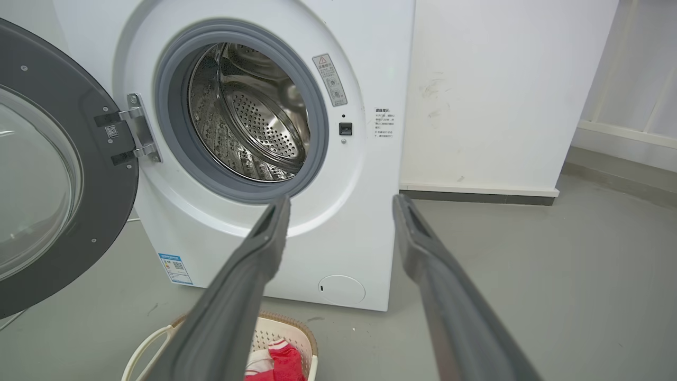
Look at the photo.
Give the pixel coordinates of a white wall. (502, 94)
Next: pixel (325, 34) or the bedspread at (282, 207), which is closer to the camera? bedspread not visible
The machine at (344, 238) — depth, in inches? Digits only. 21.5
